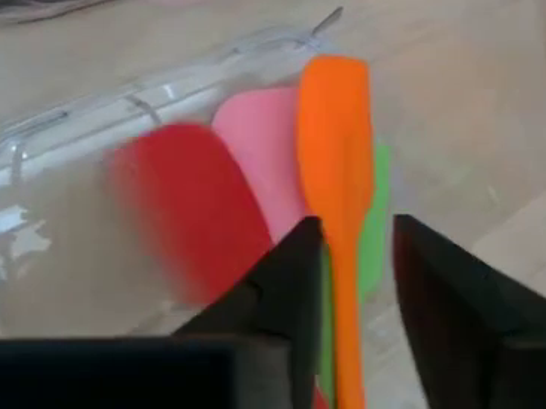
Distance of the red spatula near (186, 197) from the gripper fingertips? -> approx 0.075m
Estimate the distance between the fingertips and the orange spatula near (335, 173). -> The gap is 0.041m.
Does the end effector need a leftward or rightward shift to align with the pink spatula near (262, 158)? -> left
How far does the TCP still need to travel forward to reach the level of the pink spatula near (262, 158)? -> About 0.059m, forward only.
